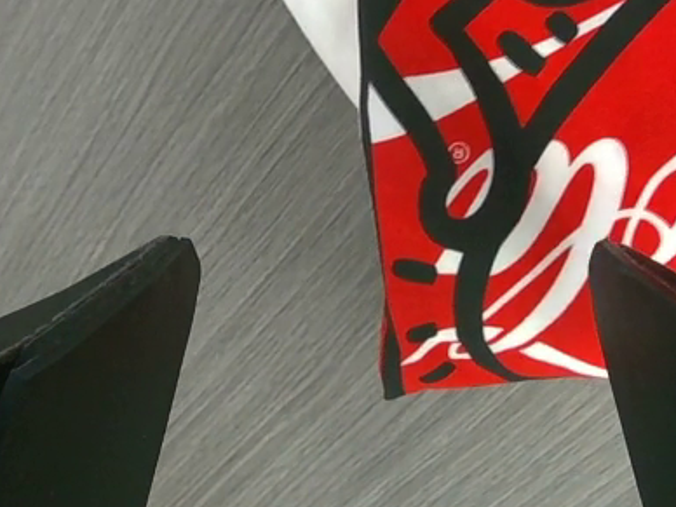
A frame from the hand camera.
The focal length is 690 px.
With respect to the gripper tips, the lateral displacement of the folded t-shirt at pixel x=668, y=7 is 6.5 cm to the right.
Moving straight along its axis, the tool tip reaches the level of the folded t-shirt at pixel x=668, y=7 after 4.8 cm.
